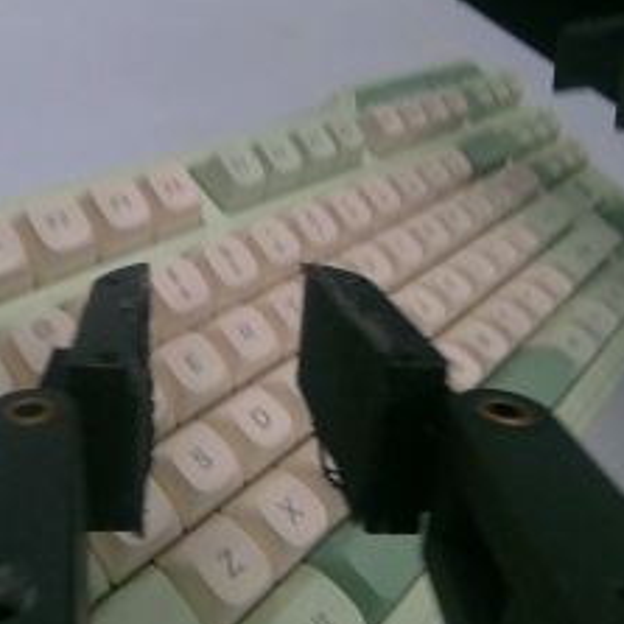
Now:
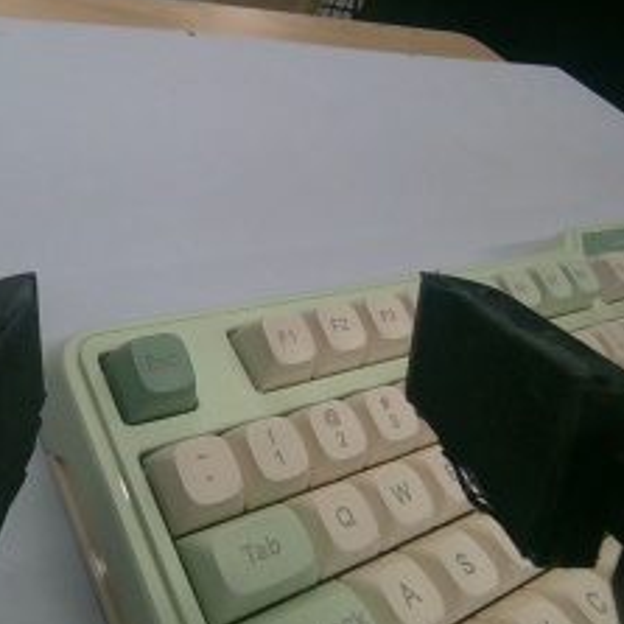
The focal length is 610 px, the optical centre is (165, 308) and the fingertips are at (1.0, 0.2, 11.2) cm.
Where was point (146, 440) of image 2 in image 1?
out of view
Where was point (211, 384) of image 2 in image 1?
out of view
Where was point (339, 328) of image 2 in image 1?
[58, 226]
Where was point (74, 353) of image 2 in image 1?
out of view
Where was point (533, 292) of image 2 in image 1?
[292, 156]
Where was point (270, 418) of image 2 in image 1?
out of view
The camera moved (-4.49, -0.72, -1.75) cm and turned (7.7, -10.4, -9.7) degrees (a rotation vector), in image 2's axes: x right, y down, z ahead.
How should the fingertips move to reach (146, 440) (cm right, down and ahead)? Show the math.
In image 1: out of view, so can't triangulate
Depth ≈ 13.8 cm
Right of the camera = (x - centre x) * depth / focal length = (146 - 165) * 13.8 / 610 = -0.4 cm
Down from the camera = (y - centre y) * depth / focal length = (440 - 308) * 13.8 / 610 = 3.0 cm
Offset = (right, down, depth) - fingertips = (-0.4, 3.0, 13.8) - (1.0, 0.2, 11.2) = (-1.4, 2.8, 2.6) cm
Between the fingers? no
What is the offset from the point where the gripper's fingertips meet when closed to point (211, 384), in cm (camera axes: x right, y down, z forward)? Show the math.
In image 1: out of view, so can't triangulate
Depth ≈ 15.4 cm
Right of the camera = (x - centre x) * depth / focal length = (211 - 165) * 15.4 / 610 = 1.2 cm
Down from the camera = (y - centre y) * depth / focal length = (384 - 308) * 15.4 / 610 = 1.9 cm
Offset = (right, down, depth) - fingertips = (1.2, 1.9, 15.4) - (1.0, 0.2, 11.2) = (0.2, 1.7, 4.2) cm
Between the fingers? no
